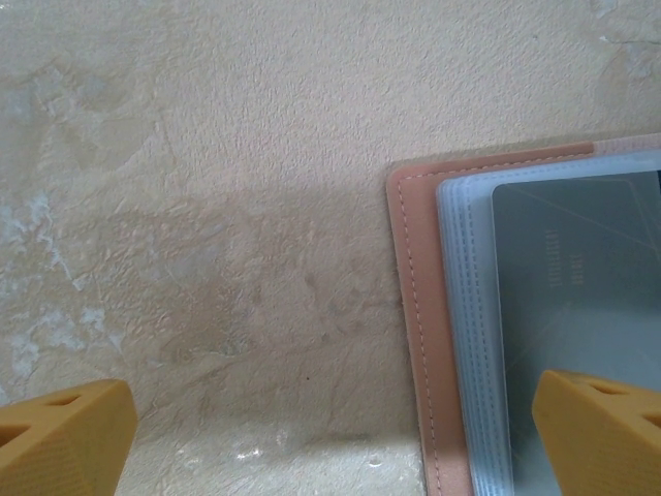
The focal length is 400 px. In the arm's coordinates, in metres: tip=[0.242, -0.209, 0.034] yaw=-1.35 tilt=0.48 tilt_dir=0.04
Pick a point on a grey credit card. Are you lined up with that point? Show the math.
Grey credit card: at (579, 240)
Where the gripper would land: (323, 368)
Gap right in the picture ≈ 0.065 m
Gap up in the picture ≈ 0.037 m
Picture right, in the arm's axes = (cos(yaw), sin(yaw)) = (cos(-1.35), sin(-1.35)) = (0.219, -0.976)
Picture up, in the arm's axes = (-sin(yaw), cos(yaw)) = (0.976, 0.219)
Move = gap right × picture right + gap up × picture up = 0.065 × (0.219, -0.976) + 0.037 × (0.976, 0.219) = (0.050, -0.055) m
Target = tip + move = (0.242, -0.209) + (0.050, -0.055) = (0.292, -0.264) m
Distance to move = √(0.050² + (-0.055)²) = 0.074 m
Lined up (within 0.02 m)? 0.074 ≥ 0.02, so no
